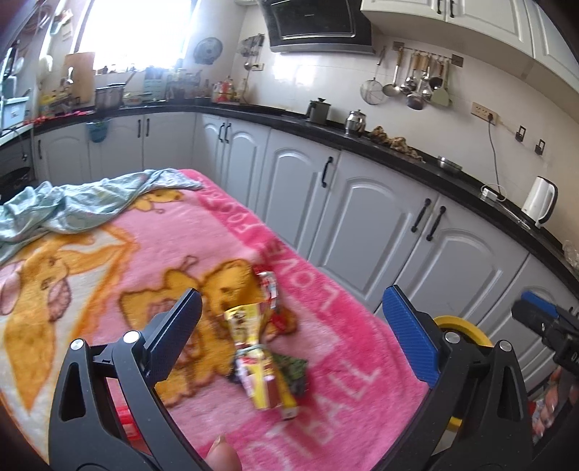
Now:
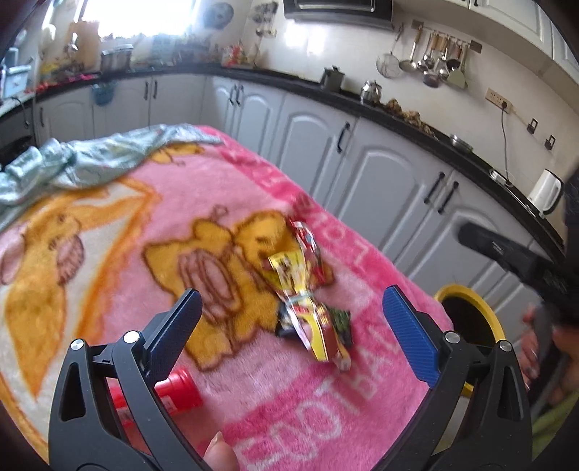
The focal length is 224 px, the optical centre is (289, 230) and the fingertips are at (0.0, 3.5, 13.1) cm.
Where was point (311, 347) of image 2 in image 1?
[254, 397]
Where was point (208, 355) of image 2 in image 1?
[169, 393]
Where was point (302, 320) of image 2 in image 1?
[249, 371]
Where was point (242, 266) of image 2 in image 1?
[205, 315]
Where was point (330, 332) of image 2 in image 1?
[274, 384]
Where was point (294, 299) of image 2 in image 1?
[245, 350]
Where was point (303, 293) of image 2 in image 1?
[254, 345]
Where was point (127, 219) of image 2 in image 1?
[108, 266]
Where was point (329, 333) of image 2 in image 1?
[272, 384]
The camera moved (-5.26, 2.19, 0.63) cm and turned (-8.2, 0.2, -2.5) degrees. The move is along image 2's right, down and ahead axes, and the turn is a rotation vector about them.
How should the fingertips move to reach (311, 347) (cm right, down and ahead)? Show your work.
Same point in image 1: (254, 397)
Lens distortion: too large to triangulate
Estimated depth ≈ 15.6 cm
Right of the camera ≈ 1.7 cm
Down from the camera ≈ 9.1 cm
From the fingertips = (right, down, depth) - fingertips = (1.7, 9.1, 15.6) - (0.0, 3.5, 13.1) = (1.7, 5.6, 2.5) cm
Between the fingers? no
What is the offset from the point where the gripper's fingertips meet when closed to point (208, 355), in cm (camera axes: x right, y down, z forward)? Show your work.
Same point in image 1: (169, 393)
Lens distortion: too large to triangulate
Estimated depth ≈ 16.2 cm
Right of the camera ≈ -7.0 cm
Down from the camera ≈ 10.7 cm
From the fingertips = (right, down, depth) - fingertips = (-7.0, 10.7, 16.2) - (0.0, 3.5, 13.1) = (-7.0, 7.2, 3.1) cm
Between the fingers? no
